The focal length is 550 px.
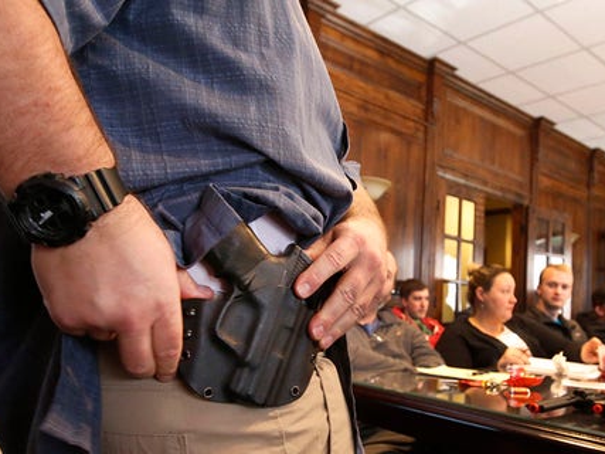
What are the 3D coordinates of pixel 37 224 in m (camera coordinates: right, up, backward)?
(-0.20, 0.00, -0.43)

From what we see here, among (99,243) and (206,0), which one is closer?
(99,243)

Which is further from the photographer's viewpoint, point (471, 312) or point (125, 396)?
point (471, 312)

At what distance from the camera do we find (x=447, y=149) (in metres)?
4.62

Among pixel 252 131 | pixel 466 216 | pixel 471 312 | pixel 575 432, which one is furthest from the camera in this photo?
pixel 466 216

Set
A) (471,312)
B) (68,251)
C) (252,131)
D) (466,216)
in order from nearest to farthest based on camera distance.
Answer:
(68,251) < (252,131) < (471,312) < (466,216)

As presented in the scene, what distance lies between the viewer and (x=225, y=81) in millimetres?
552

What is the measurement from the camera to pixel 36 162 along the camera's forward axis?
0.44m

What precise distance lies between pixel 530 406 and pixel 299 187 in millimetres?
917

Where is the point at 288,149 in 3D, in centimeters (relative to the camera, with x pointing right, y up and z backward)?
(-1, 8, -57)

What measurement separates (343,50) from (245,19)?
346 centimetres

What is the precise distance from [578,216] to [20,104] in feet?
22.1

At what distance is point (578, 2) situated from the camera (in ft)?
11.1

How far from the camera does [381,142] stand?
13.4 ft

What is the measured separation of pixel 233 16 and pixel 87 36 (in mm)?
148

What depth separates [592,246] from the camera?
6.46m

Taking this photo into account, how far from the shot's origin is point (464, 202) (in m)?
4.81

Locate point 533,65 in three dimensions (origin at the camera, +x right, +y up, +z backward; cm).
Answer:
(184, 128, -431)

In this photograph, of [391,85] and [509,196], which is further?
[509,196]

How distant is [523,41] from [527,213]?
6.75ft

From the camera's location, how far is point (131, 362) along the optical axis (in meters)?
0.47

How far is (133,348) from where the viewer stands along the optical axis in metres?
0.46
